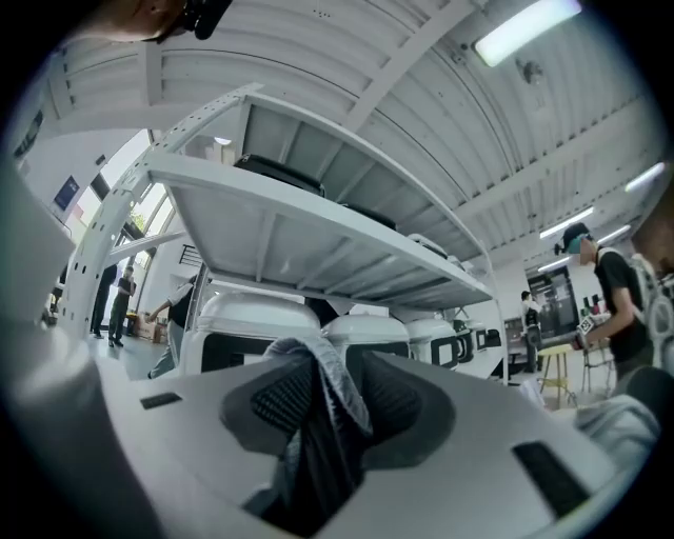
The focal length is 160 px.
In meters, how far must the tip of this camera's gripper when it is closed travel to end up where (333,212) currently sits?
0.24

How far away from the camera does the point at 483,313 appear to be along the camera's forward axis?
3236 mm

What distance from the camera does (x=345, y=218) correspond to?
0.30 m

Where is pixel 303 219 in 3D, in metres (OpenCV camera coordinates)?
(-0.061, -0.091, 0.271)

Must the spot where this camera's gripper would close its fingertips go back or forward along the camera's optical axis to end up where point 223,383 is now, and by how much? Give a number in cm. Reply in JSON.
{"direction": "back", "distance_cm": 5.7}

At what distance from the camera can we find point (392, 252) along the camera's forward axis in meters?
0.36

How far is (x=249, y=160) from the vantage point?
0.32 m

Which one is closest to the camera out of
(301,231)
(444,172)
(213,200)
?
(213,200)

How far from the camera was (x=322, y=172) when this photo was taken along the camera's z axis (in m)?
0.63

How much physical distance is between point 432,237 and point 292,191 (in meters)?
1.08

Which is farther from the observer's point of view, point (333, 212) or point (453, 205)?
point (453, 205)

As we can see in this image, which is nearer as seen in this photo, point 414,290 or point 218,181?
point 218,181

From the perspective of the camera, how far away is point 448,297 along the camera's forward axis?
873mm

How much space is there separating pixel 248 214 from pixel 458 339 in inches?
41.82

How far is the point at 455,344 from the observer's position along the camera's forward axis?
61.6cm

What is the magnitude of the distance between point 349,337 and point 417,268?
13.15 inches

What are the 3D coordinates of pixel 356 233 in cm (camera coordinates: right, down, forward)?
(3.6, -7.4, 30.8)

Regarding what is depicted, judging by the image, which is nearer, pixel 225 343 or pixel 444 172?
pixel 225 343

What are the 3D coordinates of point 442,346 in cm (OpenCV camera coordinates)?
(44.3, 32.4, 56.3)

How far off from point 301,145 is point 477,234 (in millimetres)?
3381

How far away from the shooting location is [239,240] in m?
0.40

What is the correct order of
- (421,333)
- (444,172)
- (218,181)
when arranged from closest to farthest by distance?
(218,181)
(421,333)
(444,172)

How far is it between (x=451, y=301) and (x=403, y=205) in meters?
0.78

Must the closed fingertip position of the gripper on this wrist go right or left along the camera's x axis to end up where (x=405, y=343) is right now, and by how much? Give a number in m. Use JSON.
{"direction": "right", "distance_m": 0.232}

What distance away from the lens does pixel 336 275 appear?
63.6 cm

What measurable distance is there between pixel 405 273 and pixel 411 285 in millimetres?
202

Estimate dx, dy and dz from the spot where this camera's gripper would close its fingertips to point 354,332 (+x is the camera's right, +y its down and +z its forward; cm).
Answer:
(5.3, 12.0, 32.0)
